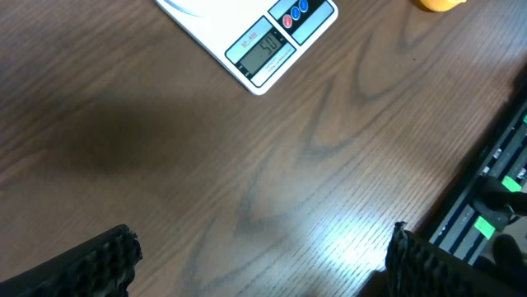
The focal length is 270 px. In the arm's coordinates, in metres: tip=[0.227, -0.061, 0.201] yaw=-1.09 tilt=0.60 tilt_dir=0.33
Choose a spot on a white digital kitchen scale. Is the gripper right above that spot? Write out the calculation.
White digital kitchen scale: at (257, 33)
Going straight down, the gripper lands at: (245, 203)
Gap right in the image ≈ 0.009 m
Gap up in the image ≈ 0.193 m
Image right, in the arm's axes = (cos(yaw), sin(yaw)) = (cos(-1.09), sin(-1.09)) = (0.462, -0.887)
Image up, in the arm's axes = (-sin(yaw), cos(yaw)) = (0.887, 0.462)
Move = gap right × image right + gap up × image up = 0.009 × (0.462, -0.887) + 0.193 × (0.887, 0.462) = (0.175, 0.081) m
Target = tip + move = (0.227, -0.061) + (0.175, 0.081) = (0.402, 0.020) m
Length of the move = √(0.175² + 0.081²) = 0.193 m
Lined up (within 0.02 m)? 0.193 ≥ 0.02, so no
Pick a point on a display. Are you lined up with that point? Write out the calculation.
Display: at (268, 46)
Going straight down, the gripper lands at: (245, 203)
Gap right in the image ≈ 0.022 m
Gap up in the image ≈ 0.179 m
Image right, in the arm's axes = (cos(yaw), sin(yaw)) = (cos(-1.09), sin(-1.09)) = (0.462, -0.887)
Image up, in the arm's axes = (-sin(yaw), cos(yaw)) = (0.887, 0.462)
Move = gap right × image right + gap up × image up = 0.022 × (0.462, -0.887) + 0.179 × (0.887, 0.462) = (0.169, 0.063) m
Target = tip + move = (0.227, -0.061) + (0.169, 0.063) = (0.396, 0.002) m
Length of the move = √(0.169² + 0.063²) = 0.180 m
Lined up (within 0.02 m)? 0.180 ≥ 0.02, so no
